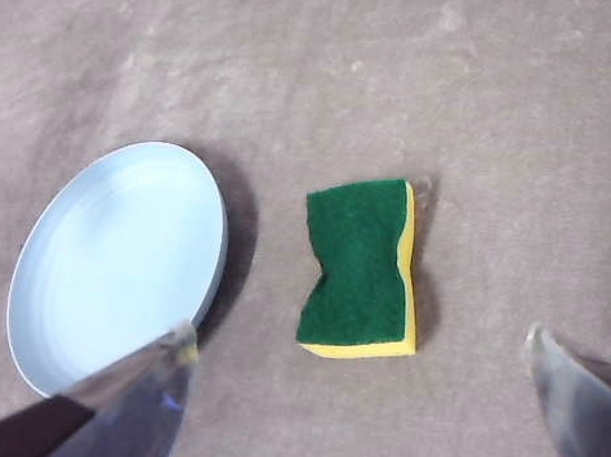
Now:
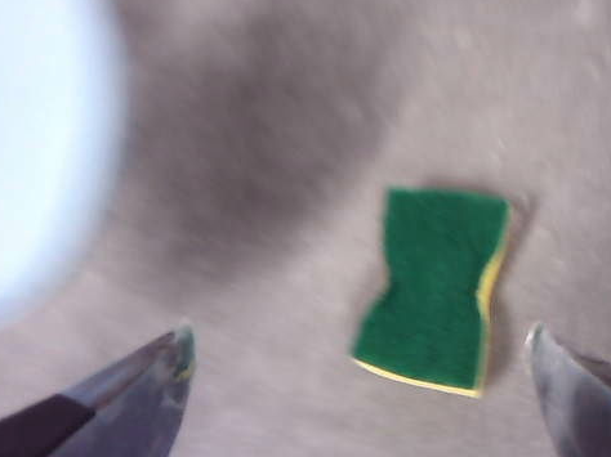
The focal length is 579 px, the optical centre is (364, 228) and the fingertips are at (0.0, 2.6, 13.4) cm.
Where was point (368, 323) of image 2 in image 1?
[306, 310]
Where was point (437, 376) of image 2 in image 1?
[369, 336]
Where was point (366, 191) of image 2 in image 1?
[297, 208]
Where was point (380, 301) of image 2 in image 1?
[314, 289]
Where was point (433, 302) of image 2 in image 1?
[357, 276]
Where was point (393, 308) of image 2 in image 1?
[325, 291]
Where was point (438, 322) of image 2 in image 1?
[363, 291]
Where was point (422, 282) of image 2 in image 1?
[345, 262]
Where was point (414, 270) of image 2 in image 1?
[337, 255]
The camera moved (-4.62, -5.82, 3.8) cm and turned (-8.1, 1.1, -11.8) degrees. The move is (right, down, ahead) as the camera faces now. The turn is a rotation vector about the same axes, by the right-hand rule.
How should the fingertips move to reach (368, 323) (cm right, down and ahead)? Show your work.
Same point in image 1: (306, 310)
Lens distortion: small
With the camera's turn undone = (306, 310) rotated by (8.1, -1.1, 11.8) degrees = (288, 214)
Parallax in y = 214 − 323 = -109 px
Pixels from centre = 214 − 228 = -14 px
Depth = (focal length × move down − pixels from centre × move ahead) / parallax = (579 × (-5.82) − (-14) × 3.8) / (-109) = (-3369.78 − (-53.2)) / (-109) = -3316.58 / (-109) = 30.4 cm
Right of the camera = (x − centre x) × depth / focal length = (368 − 364) × 30.4 / 579 = 0.2 cm
Down from the camera = (y − centre y) × depth / focal length = (323 − 228) × 30.4 / 579 = 5.0 cm
From the fingertips = (right, down, depth) − fingertips = (0.2, 5.0, 30.4) − (0.0, 2.6, 13.4) = (0.2, 2.4, 17.0) cm
Between the fingers? no
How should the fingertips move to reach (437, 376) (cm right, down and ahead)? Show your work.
Same point in image 1: (369, 336)
Lens distortion: small
With the camera's turn undone = (369, 336) rotated by (8.1, -1.1, 11.8) degrees = (344, 251)
Parallax in y = 251 − 376 = -125 px
Pixels from centre = 251 − 228 = 23 px
Depth = (focal length × move down − pixels from centre × move ahead) / parallax = (579 × (-5.82) − 23 × 3.8) / (-125) = (-3369.78 − 87.4) / (-125) = -3457.18 / (-125) = 27.7 cm
Right of the camera = (x − centre x) × depth / focal length = (437 − 364) × 27.7 / 579 = 3.5 cm
Down from the camera = (y − centre y) × depth / focal length = (376 − 228) × 27.7 / 579 = 7.1 cm
From the fingertips = (right, down, depth) − fingertips = (3.5, 7.1, 27.7) − (0.0, 2.6, 13.4) = (3.5, 4.5, 14.3) cm
Between the fingers? no
